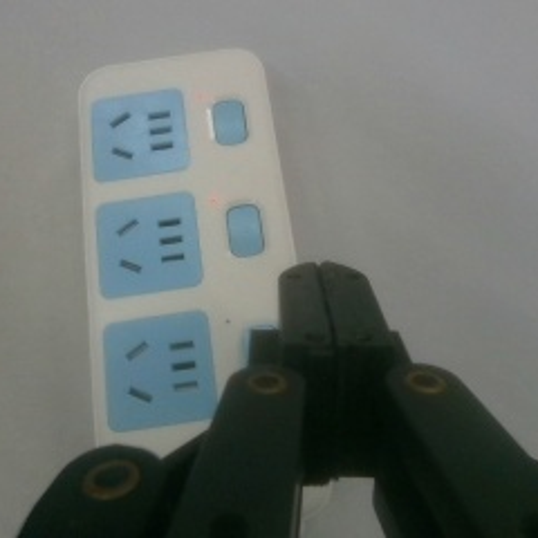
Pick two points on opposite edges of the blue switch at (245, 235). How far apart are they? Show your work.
True size ≈ 1.8 cm
Edge pixels: (242, 205), (248, 256)
Apparent size = √((248 − 242)² + (256 − 205)²) = 51 px
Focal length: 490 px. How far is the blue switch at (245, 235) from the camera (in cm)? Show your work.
Depth = focal length × true size ÷ apparent size = 490 × 1.8 ÷ 51 = 17.3 cm
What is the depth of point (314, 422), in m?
0.08
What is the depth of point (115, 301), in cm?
15.8
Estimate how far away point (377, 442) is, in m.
0.08
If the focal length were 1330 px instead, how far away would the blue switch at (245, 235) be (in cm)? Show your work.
Depth = focal length × true size ÷ apparent size = 1330 × 1.8 ÷ 51 = 46.9 cm
